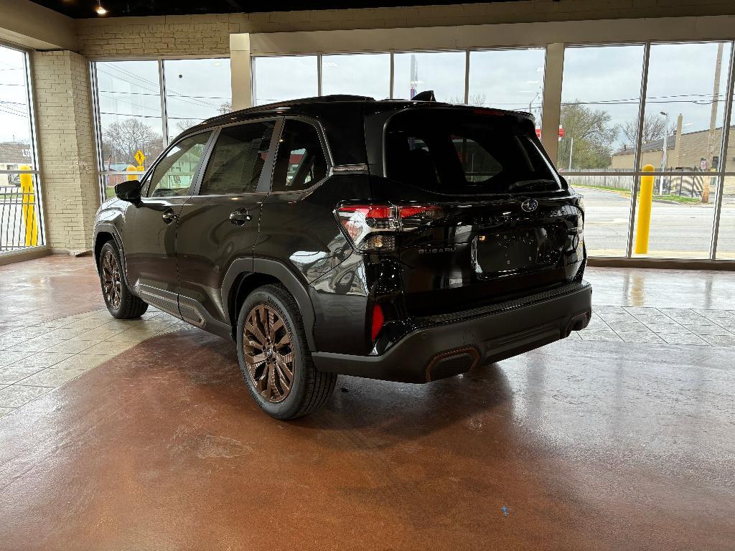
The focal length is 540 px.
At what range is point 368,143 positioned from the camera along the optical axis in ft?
8.19

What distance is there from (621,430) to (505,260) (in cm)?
119

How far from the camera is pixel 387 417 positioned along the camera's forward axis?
3.10 m

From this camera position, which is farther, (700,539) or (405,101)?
(405,101)

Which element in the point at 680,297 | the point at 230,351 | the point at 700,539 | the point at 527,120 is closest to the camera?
the point at 700,539

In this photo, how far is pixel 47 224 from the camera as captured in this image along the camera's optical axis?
10117 mm

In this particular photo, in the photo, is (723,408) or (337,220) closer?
(337,220)

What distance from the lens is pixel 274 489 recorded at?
7.80ft

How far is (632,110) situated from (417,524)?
8.70m

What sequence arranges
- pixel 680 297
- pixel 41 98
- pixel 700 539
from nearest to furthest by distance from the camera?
1. pixel 700 539
2. pixel 680 297
3. pixel 41 98

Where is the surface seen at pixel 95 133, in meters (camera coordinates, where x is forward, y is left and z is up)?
(10.48, 5.25, 2.75)

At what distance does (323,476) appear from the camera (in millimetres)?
2484

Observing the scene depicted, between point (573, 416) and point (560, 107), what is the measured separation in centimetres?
696

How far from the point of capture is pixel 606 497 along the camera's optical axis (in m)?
2.31

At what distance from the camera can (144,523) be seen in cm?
215

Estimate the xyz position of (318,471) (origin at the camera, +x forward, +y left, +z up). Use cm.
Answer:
(253, 23, -91)

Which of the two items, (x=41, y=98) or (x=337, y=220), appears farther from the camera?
(x=41, y=98)

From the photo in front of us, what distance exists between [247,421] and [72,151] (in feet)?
28.9

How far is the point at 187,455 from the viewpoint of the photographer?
2.68m

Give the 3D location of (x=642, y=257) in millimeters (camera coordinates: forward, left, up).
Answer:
(8930, -4509, 301)

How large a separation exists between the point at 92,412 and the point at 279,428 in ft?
3.76

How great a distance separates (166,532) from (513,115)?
2.61 metres

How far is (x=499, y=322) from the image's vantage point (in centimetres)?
253
